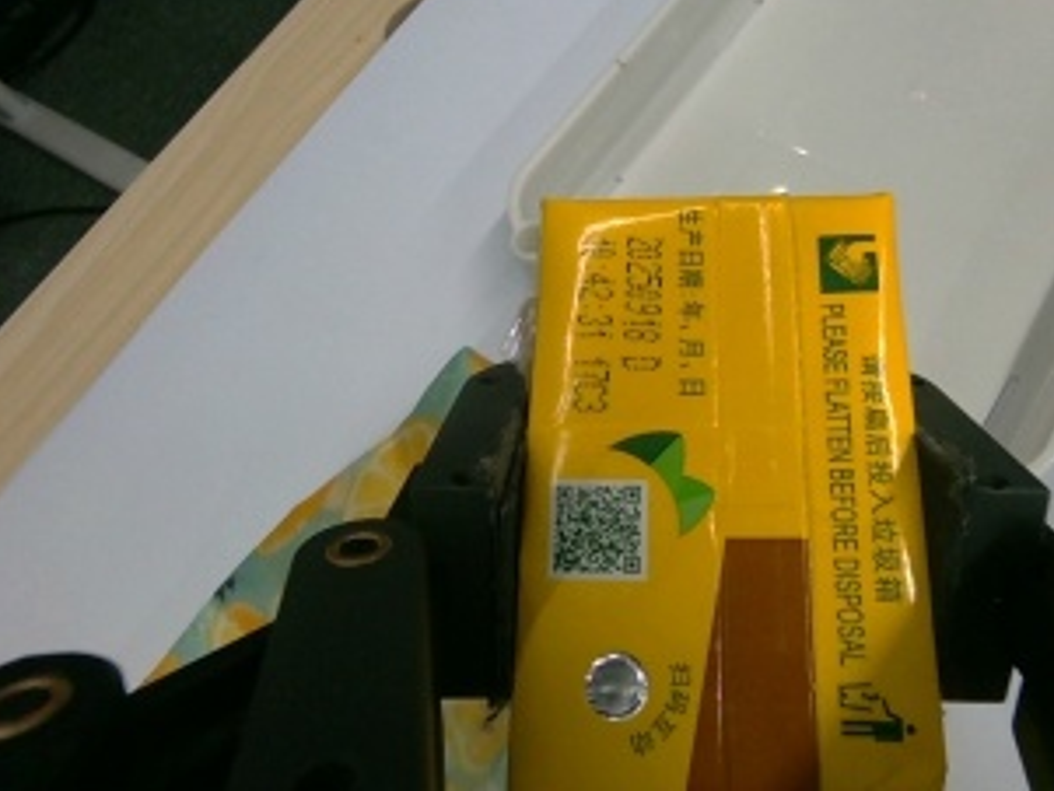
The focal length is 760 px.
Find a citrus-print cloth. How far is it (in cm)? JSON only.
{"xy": [355, 498], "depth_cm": 22.9}
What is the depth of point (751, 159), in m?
0.32
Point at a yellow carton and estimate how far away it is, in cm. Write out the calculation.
Location: (726, 656)
Endpoints: (527, 493), (915, 493)
Apparent span = 915 - 527 = 388 px
Physical span ~ 4.1 cm
Distance = focal length * physical span / apparent span = 760 * 4.1 / 388 = 8.0 cm
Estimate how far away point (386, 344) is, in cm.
31.3
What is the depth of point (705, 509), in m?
0.08
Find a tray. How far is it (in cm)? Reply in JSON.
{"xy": [1017, 85], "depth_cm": 31.8}
